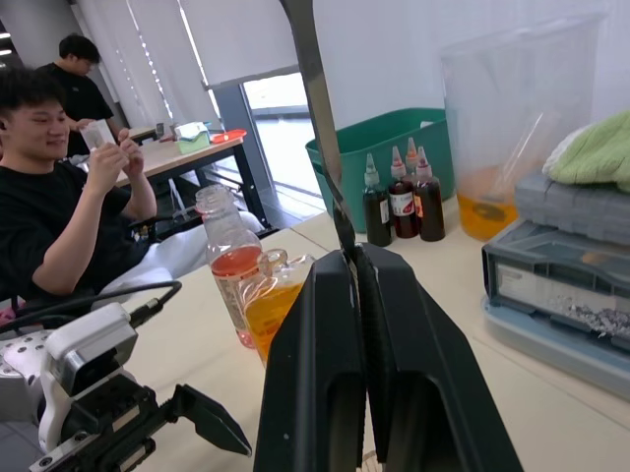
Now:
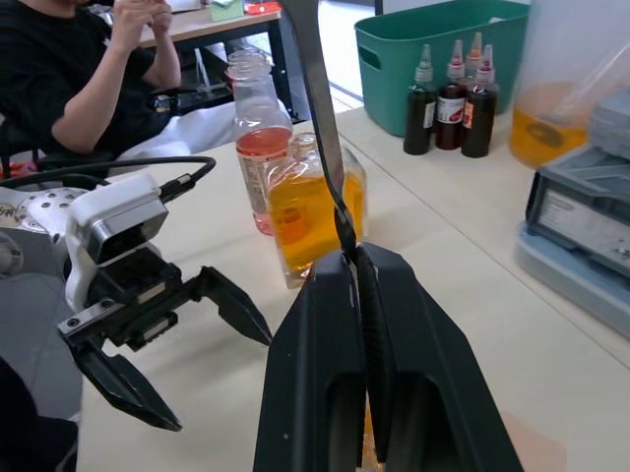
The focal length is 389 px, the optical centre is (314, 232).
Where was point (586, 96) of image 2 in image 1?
[511, 177]
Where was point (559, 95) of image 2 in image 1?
[489, 179]
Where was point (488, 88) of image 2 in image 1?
[429, 181]
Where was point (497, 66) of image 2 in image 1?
[431, 162]
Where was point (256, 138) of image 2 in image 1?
[229, 259]
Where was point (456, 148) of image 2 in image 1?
[416, 236]
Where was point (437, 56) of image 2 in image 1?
[380, 162]
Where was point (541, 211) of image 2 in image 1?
[498, 283]
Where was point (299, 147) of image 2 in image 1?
[268, 263]
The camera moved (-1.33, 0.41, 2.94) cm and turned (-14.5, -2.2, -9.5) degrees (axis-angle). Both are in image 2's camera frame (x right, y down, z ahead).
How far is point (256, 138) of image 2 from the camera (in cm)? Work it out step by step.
Same point in image 1: (229, 259)
Lens distortion: small
With the camera's turn undone = (229, 259) rotated by (14.5, 2.2, 9.5) degrees = (248, 147)
Disparity in y = 147 - 138 = 9 px, too small to triangulate
Depth: about 38.5 cm
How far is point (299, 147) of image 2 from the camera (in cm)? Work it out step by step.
Same point in image 1: (268, 263)
Lens distortion: small
With the camera's turn undone = (268, 263) rotated by (14.5, 2.2, 9.5) degrees = (286, 157)
Disparity in x = 286 - 299 = -13 px
Pixels from centre = 286 - 314 = -28 px
Depth = (focal length * move right - pixels from centre * move ahead) / disparity = (389 * (-1.33) - (-28) * 2.94) / (-13) = (-517.37 - (-82.32)) / (-13) = -435.05 / (-13) = 33.5 cm
